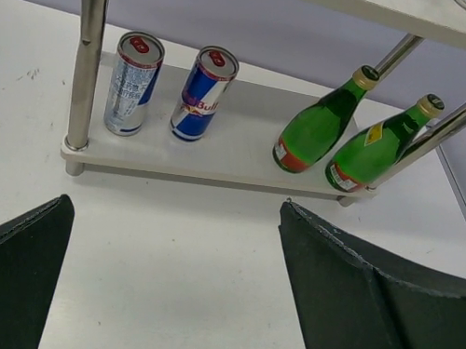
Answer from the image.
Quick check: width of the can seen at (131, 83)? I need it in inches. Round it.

about 2 inches

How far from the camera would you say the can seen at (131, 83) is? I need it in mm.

about 419 millimeters

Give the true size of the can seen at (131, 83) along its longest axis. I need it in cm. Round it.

about 14 centimeters

